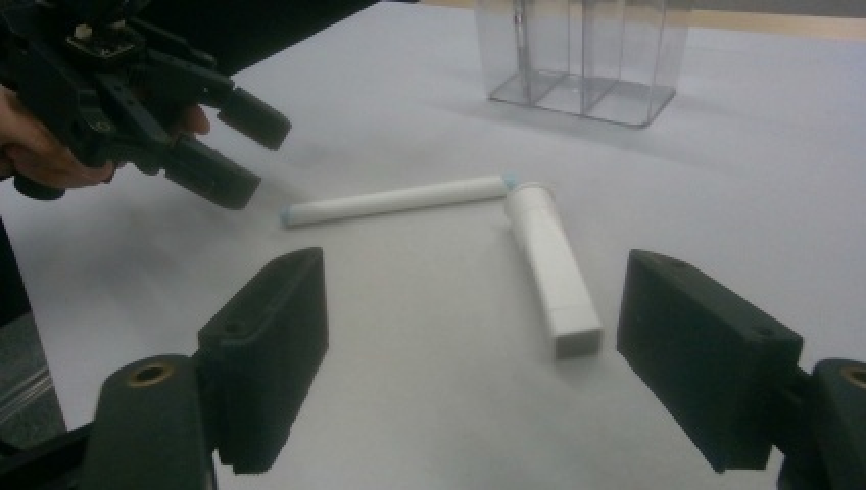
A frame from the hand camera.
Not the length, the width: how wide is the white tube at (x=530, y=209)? 1.9 cm
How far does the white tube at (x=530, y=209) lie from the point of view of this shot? 21.6 cm
